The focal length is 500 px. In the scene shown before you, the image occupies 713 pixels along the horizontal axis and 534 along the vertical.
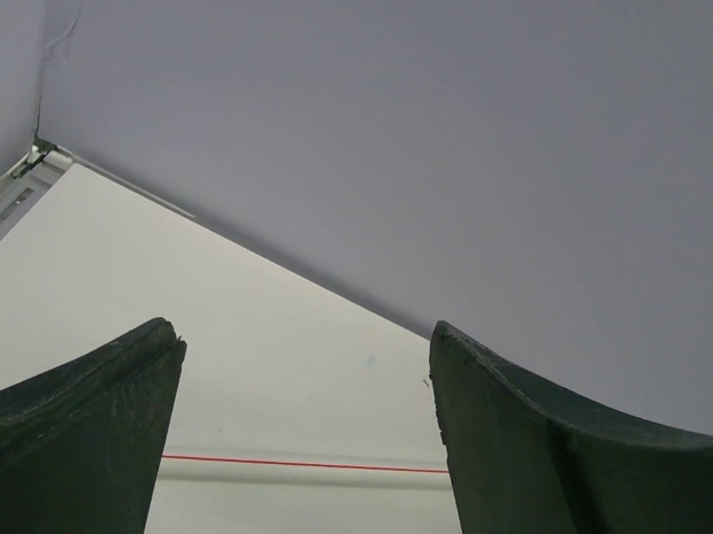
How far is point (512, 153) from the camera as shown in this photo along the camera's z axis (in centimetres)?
50.1

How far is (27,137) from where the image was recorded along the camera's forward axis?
0.556 m

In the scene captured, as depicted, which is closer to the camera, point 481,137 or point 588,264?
point 481,137

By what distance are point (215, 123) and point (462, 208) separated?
0.285m

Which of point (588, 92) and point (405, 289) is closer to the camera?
point (588, 92)

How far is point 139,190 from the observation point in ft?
1.973

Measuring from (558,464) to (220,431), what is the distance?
18.48 inches

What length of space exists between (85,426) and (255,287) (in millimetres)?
528

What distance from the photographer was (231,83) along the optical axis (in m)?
0.496

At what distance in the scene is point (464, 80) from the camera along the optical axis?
0.459 m

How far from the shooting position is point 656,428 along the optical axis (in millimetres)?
76

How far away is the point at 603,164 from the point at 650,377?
359 mm

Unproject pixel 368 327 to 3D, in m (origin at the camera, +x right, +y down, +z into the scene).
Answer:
(0.015, 0.081, 0.669)

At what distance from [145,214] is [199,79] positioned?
180 mm

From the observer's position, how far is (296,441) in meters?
0.522

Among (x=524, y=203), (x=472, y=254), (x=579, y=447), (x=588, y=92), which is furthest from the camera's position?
(x=472, y=254)

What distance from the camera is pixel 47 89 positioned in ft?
1.751

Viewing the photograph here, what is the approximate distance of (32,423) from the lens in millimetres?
71

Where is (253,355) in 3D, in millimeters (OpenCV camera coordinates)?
(-117, 100, 555)

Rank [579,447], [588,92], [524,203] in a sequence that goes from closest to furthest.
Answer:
1. [579,447]
2. [588,92]
3. [524,203]

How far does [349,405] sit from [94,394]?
51.4 centimetres

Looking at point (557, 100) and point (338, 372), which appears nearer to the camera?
point (557, 100)

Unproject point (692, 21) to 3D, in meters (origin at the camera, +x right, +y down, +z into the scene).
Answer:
(0.257, -0.188, 0.401)
